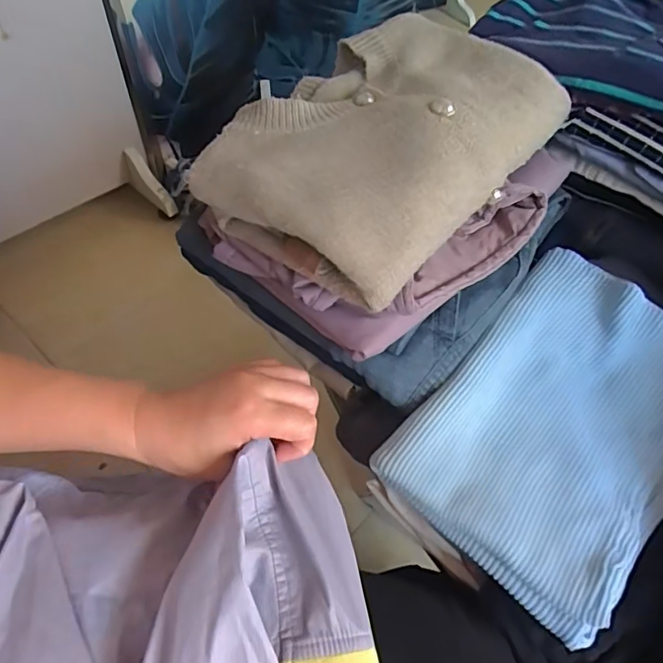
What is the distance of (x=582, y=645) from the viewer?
0.334 metres

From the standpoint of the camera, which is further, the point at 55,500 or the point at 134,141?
the point at 134,141

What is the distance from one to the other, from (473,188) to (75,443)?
0.314 meters

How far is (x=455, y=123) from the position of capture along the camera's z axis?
367mm

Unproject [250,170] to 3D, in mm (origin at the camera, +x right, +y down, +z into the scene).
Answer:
(-54, -108, 355)

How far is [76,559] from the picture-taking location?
33.3 centimetres

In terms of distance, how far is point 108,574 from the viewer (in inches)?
13.00

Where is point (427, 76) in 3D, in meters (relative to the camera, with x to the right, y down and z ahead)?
(0.078, -0.208, 0.426)

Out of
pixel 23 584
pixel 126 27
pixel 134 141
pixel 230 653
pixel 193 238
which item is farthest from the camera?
pixel 134 141

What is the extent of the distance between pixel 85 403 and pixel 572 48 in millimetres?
479

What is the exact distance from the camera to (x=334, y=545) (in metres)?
0.345

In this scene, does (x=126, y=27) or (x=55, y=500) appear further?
(x=126, y=27)

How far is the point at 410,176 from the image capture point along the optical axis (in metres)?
0.350

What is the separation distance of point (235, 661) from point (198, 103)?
1.163m

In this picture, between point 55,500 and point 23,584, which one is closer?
point 23,584

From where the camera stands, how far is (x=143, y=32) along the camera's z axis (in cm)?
100.5

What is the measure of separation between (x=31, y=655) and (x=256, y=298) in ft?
0.919

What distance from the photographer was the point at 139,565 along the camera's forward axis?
33.6 centimetres

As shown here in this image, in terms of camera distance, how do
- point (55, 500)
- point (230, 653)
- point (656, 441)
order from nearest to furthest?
point (230, 653) → point (55, 500) → point (656, 441)

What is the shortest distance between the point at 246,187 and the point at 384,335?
5.39 inches

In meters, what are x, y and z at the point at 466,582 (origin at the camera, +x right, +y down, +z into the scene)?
(0.095, 0.175, 0.390)

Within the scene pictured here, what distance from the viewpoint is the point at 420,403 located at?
16.03 inches

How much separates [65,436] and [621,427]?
0.401 metres
